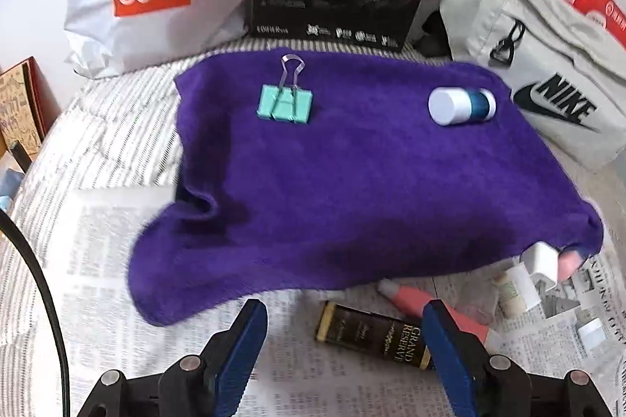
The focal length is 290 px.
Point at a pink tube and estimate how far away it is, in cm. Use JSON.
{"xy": [417, 299], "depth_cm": 16.3}
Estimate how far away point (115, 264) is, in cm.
14.1
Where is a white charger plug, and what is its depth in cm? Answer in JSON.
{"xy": [543, 263], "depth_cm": 17.9}
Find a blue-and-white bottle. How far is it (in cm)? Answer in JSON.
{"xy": [461, 105], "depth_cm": 24.7}
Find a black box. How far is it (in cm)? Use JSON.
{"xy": [372, 335], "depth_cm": 14.2}
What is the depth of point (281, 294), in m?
0.160
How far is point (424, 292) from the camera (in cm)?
16.8
